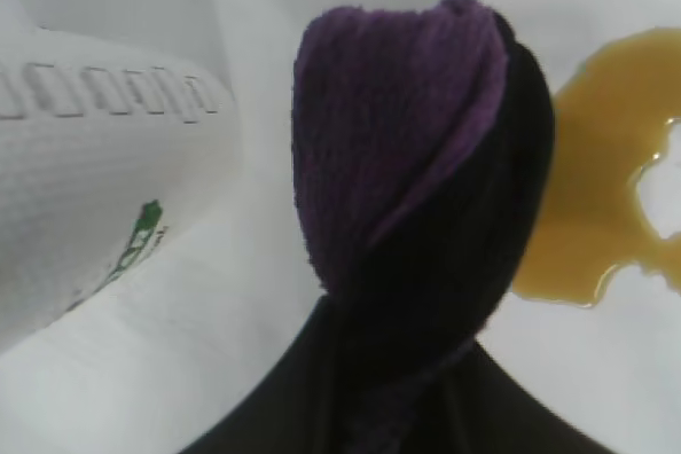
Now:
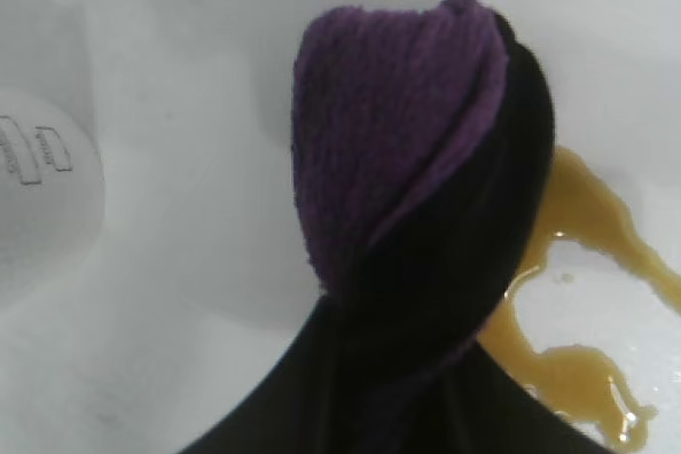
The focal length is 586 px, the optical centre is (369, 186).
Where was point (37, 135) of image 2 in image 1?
[187, 83]
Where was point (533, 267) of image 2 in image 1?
[653, 156]
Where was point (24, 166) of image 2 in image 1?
[183, 108]
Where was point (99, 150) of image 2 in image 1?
[234, 97]
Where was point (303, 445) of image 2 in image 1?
on the gripper
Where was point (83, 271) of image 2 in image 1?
[234, 204]
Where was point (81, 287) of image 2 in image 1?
[235, 218]
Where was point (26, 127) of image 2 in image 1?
[178, 76]
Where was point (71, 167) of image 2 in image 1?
[217, 110]
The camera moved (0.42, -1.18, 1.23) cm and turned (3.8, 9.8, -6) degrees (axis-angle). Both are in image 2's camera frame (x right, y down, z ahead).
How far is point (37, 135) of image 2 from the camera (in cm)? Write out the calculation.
Same point in image 1: (187, 83)
Lens distortion: small
With the camera's turn undone = (187, 83) rotated by (-3.8, -9.8, 6) degrees = (83, 92)
Disparity in x = 83 − 37 = 46 px
Pixels from centre = 83 − 369 = -286 px
Depth = (focal length × move right − pixels from centre × move ahead) / disparity = (586 × 0.42 − (-286) × 1.23) / 46 = (246.12 − (-351.78)) / 46 = 597.9 / 46 = 13.0 cm
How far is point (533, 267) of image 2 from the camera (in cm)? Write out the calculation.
Same point in image 1: (653, 156)
Lens distortion: small
With the camera's turn undone = (653, 156) rotated by (-3.8, -9.8, 6) degrees = (537, 219)
Disparity in y = 219 − 267 = -48 px
Pixels from centre = 219 − 186 = 33 px
Depth = (focal length × move down − pixels from centre × move ahead) / disparity = (586 × (-1.18) − 33 × 1.23) / (-48) = (-691.48 − 40.59) / (-48) = -732.07 / (-48) = 15.3 cm
